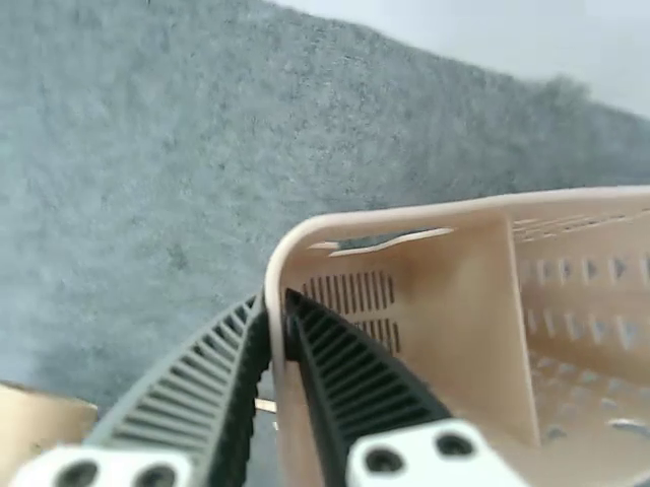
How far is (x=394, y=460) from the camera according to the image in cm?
7.3

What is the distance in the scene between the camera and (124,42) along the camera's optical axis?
12.55 inches

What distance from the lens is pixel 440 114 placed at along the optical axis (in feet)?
1.046

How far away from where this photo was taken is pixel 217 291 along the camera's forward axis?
27.9 centimetres

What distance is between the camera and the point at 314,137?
0.309 meters

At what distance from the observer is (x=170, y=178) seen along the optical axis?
0.296 m

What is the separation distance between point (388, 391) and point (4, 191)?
0.297 m

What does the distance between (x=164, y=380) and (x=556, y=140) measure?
31.4 cm

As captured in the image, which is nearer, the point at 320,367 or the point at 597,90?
the point at 320,367

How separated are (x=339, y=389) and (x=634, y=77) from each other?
0.336 metres

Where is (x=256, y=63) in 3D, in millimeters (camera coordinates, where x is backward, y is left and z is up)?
(-321, 48, 128)

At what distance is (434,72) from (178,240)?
0.691 ft

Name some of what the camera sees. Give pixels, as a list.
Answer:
- basket (568, 263)

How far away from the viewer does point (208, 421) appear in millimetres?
85

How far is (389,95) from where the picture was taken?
320 millimetres

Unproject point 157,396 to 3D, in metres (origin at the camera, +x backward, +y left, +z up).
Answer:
(-0.091, 0.033, -0.029)

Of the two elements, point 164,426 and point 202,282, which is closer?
point 164,426
